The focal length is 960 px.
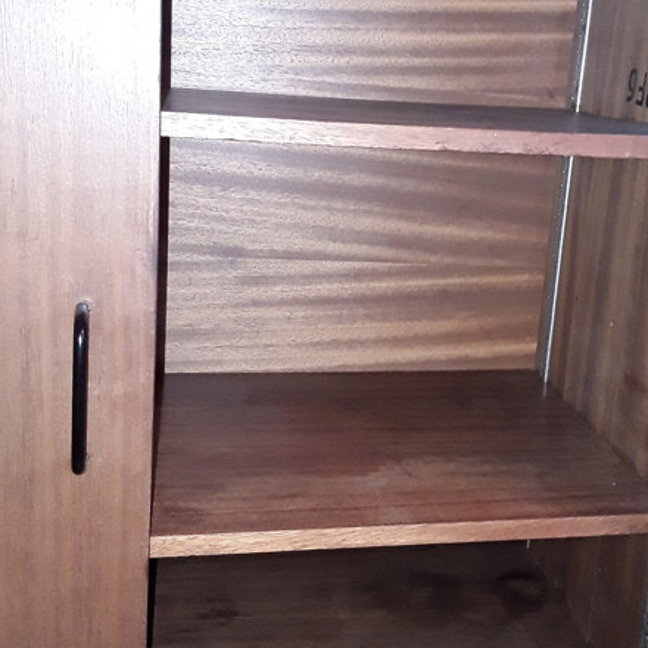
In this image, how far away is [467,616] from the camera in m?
1.30

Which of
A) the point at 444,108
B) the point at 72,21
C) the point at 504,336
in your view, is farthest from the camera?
the point at 504,336

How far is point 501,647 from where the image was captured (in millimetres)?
1235

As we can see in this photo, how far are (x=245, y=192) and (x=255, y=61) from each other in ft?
0.57

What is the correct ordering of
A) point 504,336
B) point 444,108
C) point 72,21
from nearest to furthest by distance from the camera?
1. point 72,21
2. point 444,108
3. point 504,336

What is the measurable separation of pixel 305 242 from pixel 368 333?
16 cm

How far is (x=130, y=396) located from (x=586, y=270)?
678mm

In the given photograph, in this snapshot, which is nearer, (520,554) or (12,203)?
(12,203)

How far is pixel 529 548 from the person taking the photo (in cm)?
148

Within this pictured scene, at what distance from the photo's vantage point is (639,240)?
109cm

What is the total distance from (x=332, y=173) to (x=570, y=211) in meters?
0.34

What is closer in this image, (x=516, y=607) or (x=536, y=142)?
(x=536, y=142)

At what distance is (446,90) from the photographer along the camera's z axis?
1262 millimetres

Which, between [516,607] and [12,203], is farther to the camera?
[516,607]

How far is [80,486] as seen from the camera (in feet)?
2.83

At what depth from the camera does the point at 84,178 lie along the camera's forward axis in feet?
2.58

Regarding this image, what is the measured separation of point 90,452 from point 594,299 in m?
0.68

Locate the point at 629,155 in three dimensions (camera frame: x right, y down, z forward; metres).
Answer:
(0.28, -0.16, 0.86)

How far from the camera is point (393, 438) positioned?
112 cm

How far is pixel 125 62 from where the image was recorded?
0.76 metres

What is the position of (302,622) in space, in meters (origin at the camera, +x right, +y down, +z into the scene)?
(-0.03, 0.39, 1.27)

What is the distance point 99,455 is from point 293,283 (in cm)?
52

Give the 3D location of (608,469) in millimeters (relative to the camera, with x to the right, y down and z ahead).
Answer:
(325, 166, 1076)
